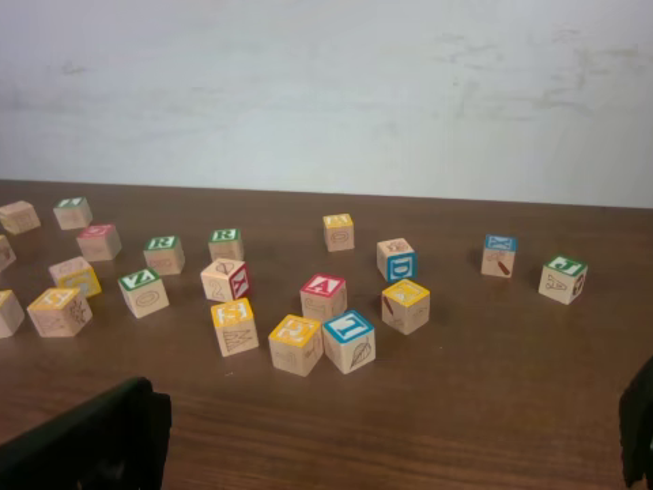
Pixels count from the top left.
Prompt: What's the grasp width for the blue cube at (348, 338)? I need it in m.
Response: 0.04 m.

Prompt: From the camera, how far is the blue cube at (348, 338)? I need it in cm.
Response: 33 cm.

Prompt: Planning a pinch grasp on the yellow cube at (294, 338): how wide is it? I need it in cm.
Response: 4 cm.

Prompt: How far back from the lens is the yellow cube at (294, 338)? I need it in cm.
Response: 33 cm.

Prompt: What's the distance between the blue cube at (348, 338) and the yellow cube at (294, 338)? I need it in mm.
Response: 41 mm.

